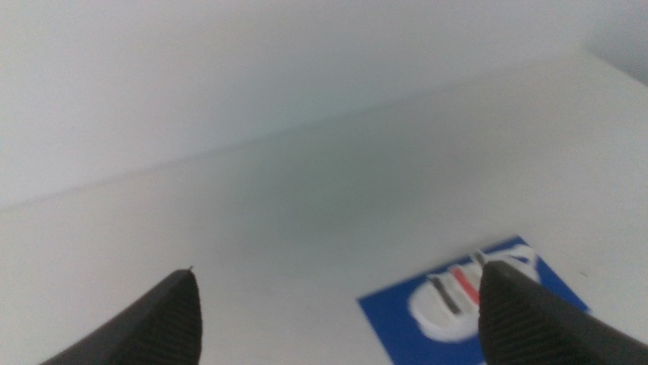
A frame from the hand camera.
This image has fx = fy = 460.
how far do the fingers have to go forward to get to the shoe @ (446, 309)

About 24.5 cm.

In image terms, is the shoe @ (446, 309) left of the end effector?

No.

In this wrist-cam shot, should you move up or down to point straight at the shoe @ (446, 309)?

Down.

